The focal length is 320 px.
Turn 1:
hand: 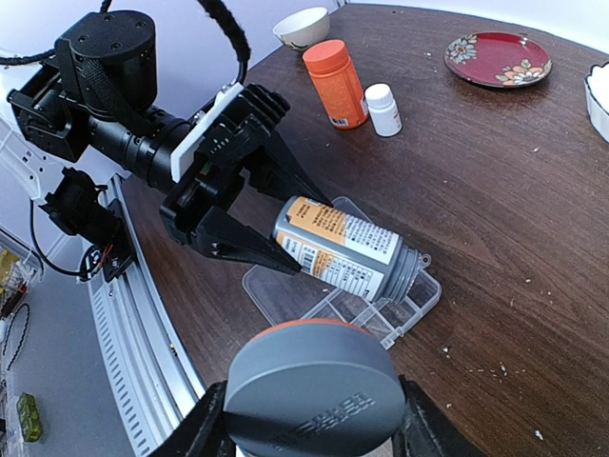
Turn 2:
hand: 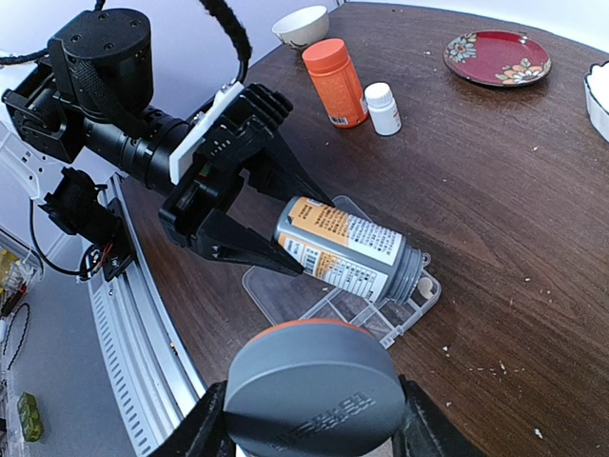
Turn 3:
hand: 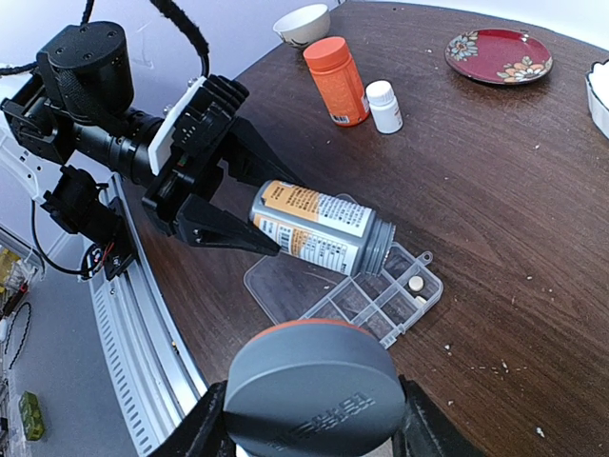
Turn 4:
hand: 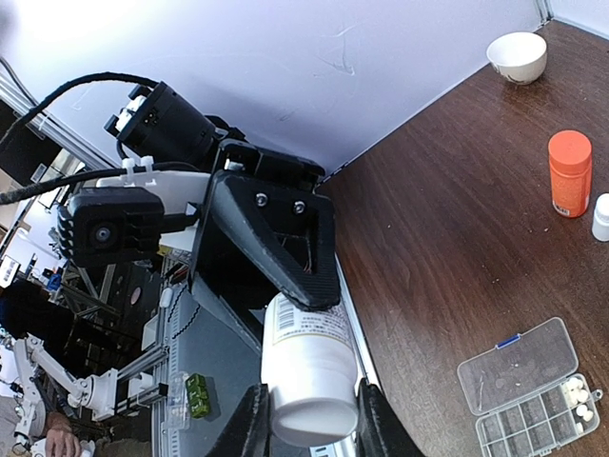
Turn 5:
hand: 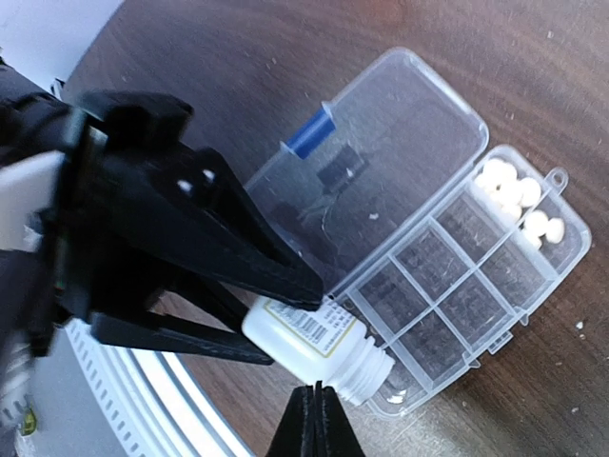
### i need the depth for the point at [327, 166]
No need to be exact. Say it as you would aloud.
Eighteen centimetres

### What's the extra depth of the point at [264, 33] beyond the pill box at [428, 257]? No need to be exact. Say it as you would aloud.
Seven centimetres

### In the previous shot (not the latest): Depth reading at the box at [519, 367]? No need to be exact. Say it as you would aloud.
Twenty-eight centimetres

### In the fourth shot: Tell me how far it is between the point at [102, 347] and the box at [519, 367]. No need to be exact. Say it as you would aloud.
Three hundred two centimetres

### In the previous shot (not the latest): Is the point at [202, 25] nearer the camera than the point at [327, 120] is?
Yes

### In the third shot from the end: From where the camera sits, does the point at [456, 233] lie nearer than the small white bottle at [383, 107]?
Yes

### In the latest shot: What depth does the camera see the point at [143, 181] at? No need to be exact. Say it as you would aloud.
Eight centimetres

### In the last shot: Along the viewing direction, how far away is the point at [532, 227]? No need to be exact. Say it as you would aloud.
Twelve centimetres

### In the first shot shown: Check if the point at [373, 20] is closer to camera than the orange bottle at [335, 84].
No

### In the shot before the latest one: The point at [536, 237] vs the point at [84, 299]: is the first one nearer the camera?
Yes

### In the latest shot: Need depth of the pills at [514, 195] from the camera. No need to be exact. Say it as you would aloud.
Thirteen centimetres

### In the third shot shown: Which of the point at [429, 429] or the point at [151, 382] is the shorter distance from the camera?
The point at [429, 429]

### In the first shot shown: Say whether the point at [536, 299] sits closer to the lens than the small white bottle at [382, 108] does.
Yes

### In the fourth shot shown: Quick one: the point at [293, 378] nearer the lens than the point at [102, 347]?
Yes

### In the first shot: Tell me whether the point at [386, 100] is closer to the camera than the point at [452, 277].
No

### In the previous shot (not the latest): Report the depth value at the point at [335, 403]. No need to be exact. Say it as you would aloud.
Eight centimetres

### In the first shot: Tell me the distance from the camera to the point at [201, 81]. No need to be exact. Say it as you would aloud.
Sixty-five centimetres

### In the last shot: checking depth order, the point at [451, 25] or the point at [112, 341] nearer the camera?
The point at [112, 341]

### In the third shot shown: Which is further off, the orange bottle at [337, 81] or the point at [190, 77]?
The point at [190, 77]

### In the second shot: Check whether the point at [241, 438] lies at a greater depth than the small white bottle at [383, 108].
No

